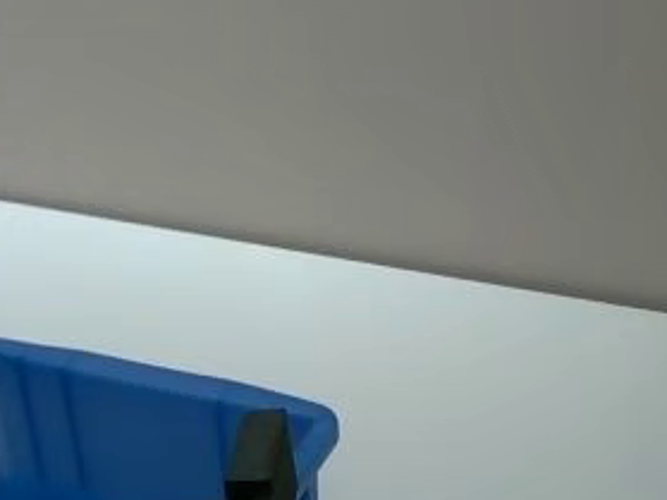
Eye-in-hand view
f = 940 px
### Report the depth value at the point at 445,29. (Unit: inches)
21.8 inches.

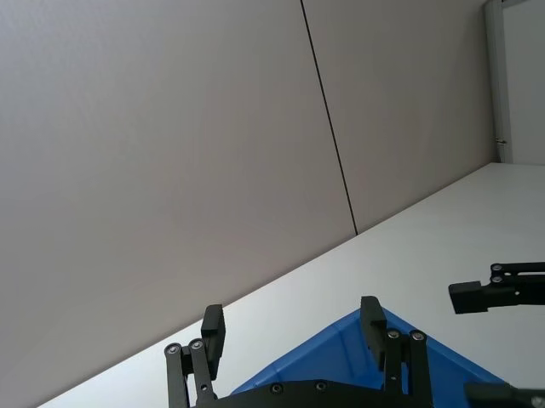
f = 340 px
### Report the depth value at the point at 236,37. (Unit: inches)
19.6 inches.

